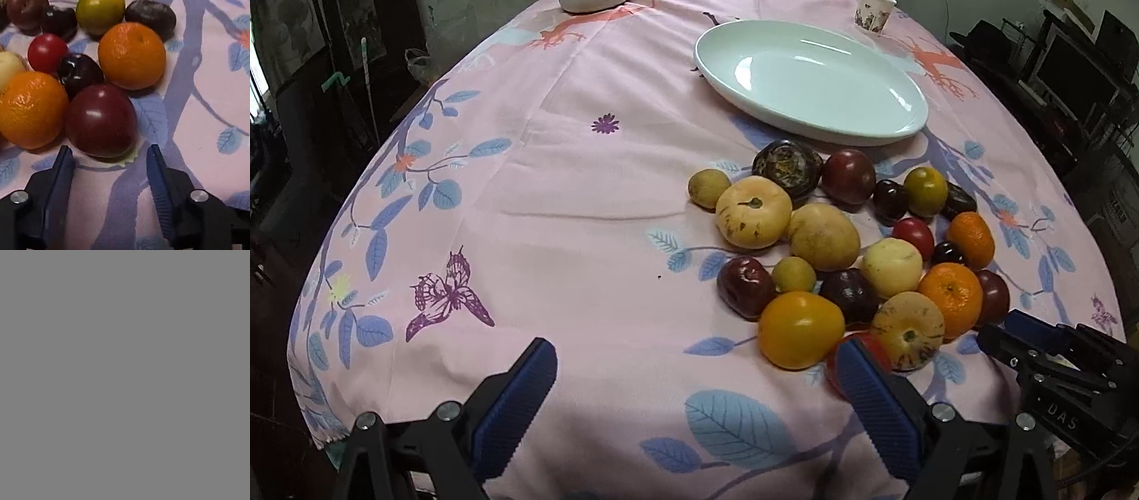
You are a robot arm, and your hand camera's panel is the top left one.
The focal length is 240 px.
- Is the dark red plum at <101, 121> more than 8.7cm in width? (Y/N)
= N
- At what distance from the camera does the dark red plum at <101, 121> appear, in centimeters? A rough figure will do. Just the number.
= 12
